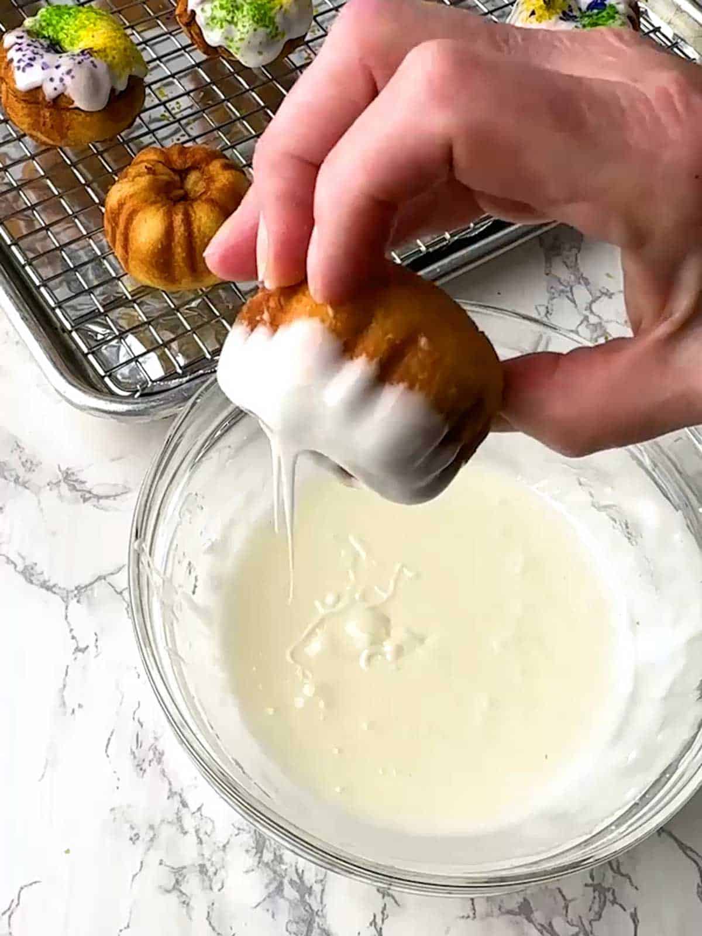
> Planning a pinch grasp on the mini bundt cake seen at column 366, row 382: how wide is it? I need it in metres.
0.058 m
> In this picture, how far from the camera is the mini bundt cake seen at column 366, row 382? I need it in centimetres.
36.4 cm
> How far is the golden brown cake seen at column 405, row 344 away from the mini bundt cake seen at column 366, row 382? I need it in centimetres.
1.1 cm
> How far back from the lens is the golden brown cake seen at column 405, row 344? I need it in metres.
0.365 m
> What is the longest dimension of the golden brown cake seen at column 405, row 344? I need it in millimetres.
54 mm
